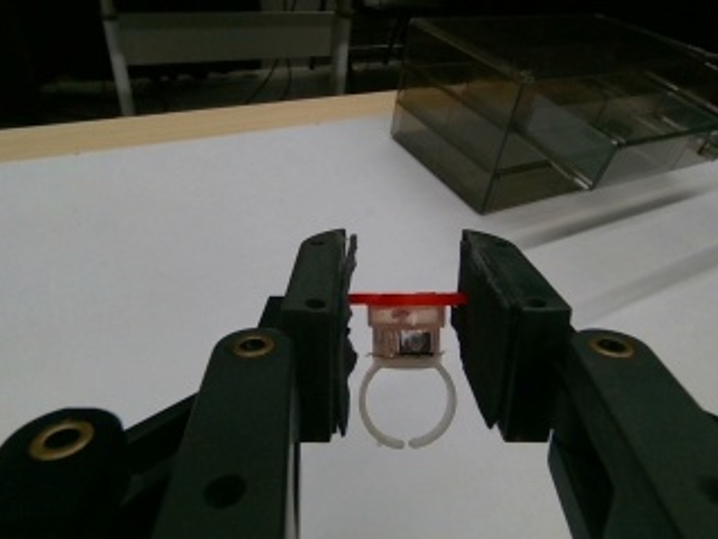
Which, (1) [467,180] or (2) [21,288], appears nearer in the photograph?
(2) [21,288]

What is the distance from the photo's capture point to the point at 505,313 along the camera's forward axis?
7.9 centimetres

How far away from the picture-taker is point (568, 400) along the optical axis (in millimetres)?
74

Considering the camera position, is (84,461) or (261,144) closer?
(84,461)

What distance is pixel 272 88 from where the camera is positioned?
2185mm

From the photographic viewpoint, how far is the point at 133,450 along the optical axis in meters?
0.065

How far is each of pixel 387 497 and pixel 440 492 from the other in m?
0.023

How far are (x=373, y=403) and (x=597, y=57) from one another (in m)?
0.417

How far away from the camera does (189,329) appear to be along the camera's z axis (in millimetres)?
253

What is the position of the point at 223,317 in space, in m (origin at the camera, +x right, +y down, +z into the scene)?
(-0.072, 0.026, 0.261)

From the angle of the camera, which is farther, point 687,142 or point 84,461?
point 687,142

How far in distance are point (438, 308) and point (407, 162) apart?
13.17 inches

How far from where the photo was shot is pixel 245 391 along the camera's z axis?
63mm

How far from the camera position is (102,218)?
31.2 cm

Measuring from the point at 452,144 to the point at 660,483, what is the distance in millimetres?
348

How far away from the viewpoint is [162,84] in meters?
2.078

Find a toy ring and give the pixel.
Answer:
(407, 389)

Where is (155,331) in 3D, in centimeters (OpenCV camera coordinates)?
(-10.3, 3.1, 24.9)
